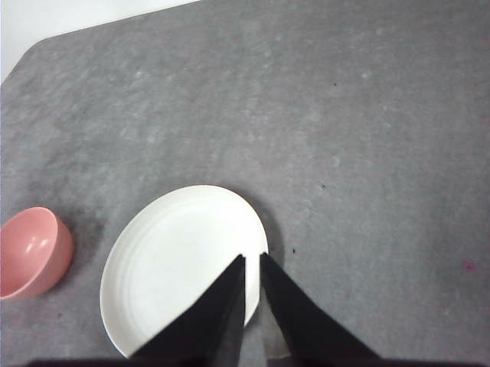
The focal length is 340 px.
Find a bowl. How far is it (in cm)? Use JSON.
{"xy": [31, 251], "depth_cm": 48.9}
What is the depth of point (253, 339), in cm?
33.4
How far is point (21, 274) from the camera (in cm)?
47.0
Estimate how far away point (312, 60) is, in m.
0.51
